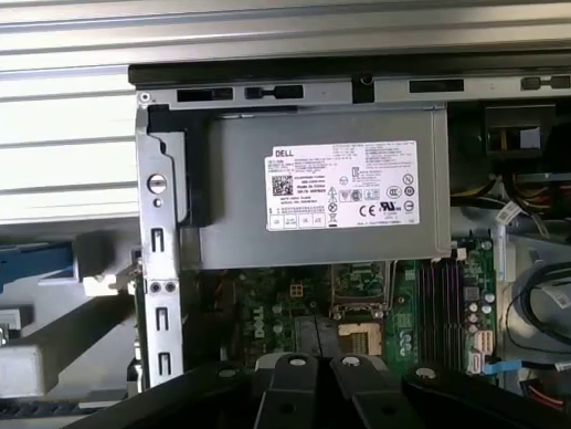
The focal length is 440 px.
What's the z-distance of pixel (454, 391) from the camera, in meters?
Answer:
~0.103 m.
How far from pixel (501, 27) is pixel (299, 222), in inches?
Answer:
~11.1 in.
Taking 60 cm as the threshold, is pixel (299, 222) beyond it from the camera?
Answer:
No.
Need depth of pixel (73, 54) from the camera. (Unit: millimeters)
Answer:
~369 mm.
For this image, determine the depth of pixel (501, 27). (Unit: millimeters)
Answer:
~369 mm.
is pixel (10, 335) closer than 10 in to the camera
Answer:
No.
